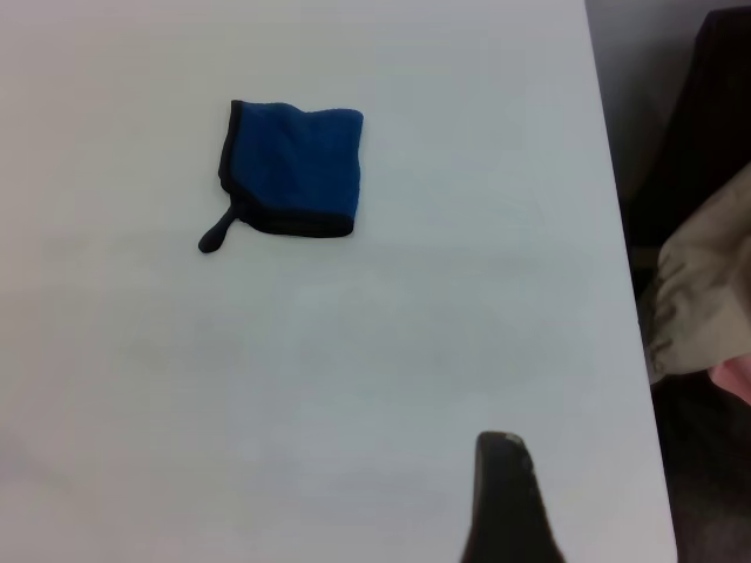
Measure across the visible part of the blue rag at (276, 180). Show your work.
Physical span ≈ 11.0 cm
Endpoints: (218, 176), (359, 186)
Span in pixels = sqrt((359 - 218)^2 + (186 - 176)^2) = 141 px
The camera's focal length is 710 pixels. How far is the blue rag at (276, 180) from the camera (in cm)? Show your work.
Distance from the camera = focal length * physical span / span in pixels = 710 * 11.0 / 141 = 55.4 cm
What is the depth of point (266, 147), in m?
0.57
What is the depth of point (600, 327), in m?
0.51
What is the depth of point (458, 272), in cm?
53.0
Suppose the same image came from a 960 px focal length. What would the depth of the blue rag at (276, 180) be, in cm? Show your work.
Distance from the camera = focal length * physical span / span in pixels = 960 * 11.0 / 141 = 74.9 cm
